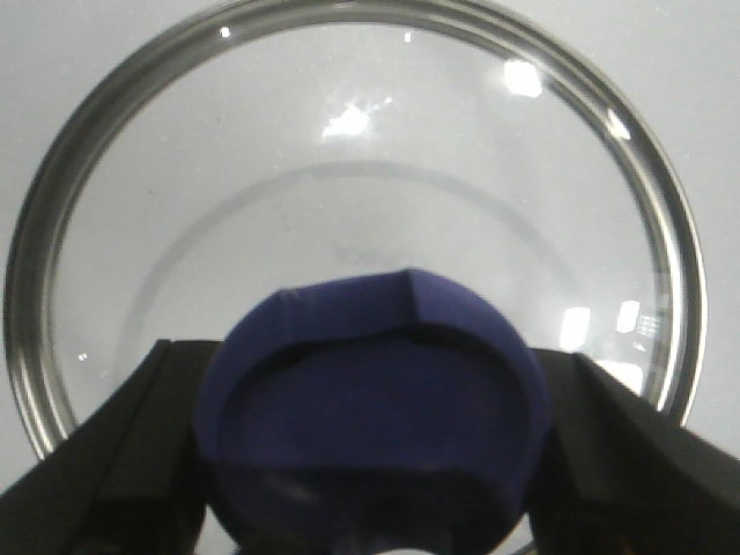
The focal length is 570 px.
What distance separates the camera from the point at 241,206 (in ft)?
0.634

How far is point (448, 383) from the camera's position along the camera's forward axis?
0.078 m

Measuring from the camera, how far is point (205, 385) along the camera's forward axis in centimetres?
8.0

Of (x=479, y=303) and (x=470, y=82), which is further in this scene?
(x=470, y=82)

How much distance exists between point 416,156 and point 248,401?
0.427 ft

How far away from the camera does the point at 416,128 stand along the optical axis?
19.2cm

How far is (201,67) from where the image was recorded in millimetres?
189

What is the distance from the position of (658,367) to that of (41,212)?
0.160 meters

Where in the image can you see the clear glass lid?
(348, 197)

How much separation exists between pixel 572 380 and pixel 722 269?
13.5 cm

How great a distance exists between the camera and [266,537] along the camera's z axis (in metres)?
0.079

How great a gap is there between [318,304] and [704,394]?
0.180m

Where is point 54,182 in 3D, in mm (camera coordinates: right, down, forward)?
(-75, -16, 135)

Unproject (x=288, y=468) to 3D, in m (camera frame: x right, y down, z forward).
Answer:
(-0.011, 0.030, 0.079)

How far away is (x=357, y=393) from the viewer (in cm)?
7.8

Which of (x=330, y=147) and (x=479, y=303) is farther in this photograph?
(x=330, y=147)

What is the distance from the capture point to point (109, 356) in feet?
0.645

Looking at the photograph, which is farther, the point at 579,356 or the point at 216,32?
the point at 216,32
